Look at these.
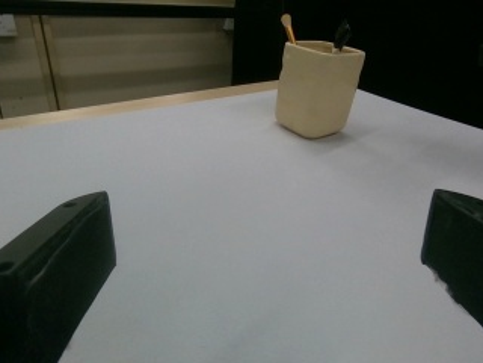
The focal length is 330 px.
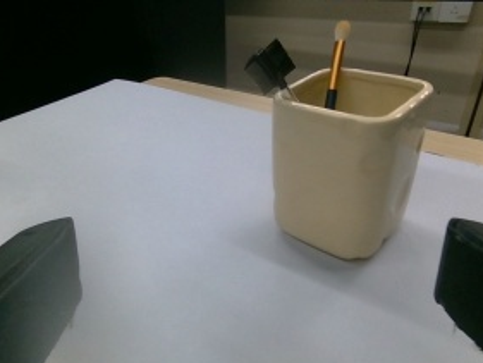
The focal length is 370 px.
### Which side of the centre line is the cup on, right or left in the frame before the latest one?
Right

